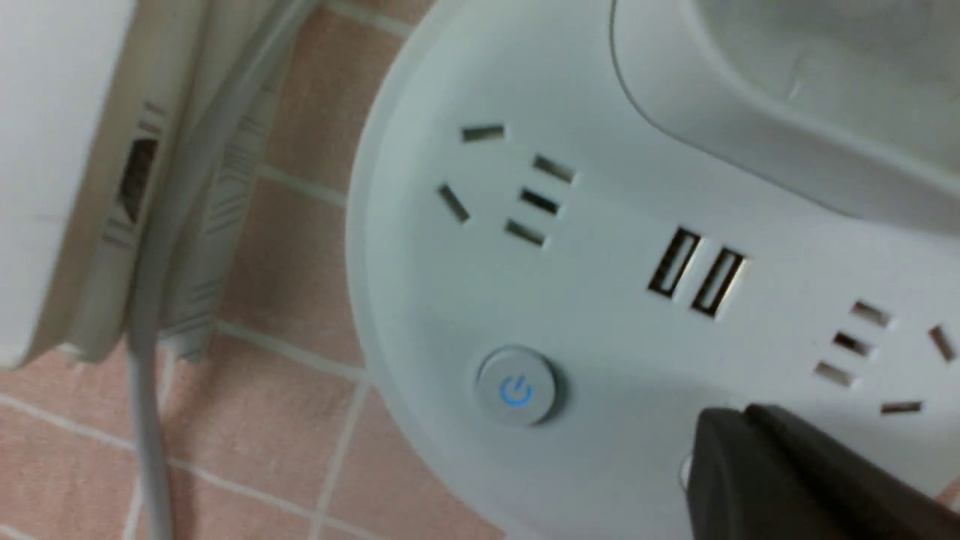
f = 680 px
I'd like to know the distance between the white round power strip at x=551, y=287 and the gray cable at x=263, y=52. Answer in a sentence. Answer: As the crow flies, the white round power strip at x=551, y=287 to the gray cable at x=263, y=52 is 0.081 metres.
